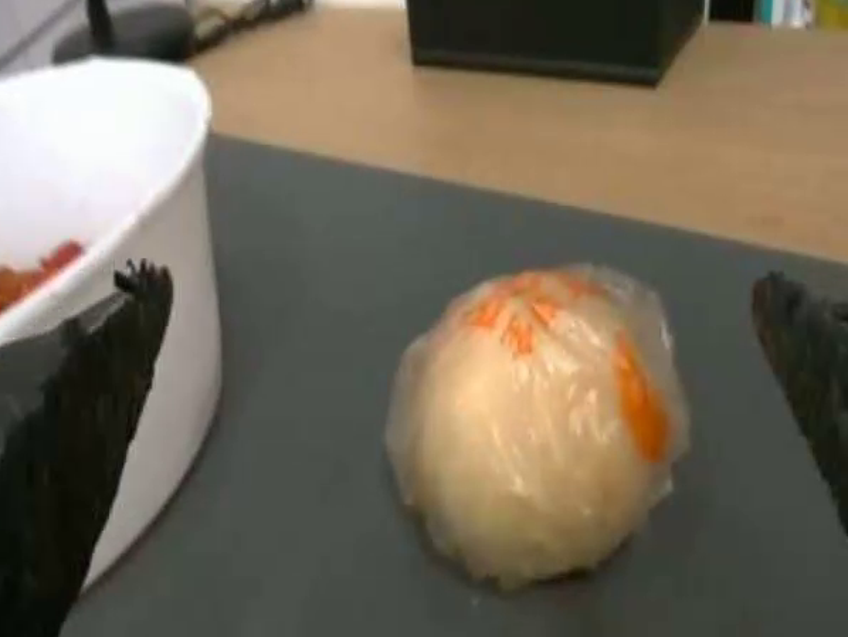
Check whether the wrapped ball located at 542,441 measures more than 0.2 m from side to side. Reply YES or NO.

NO

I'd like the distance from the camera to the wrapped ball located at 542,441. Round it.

Depth: 8 in.

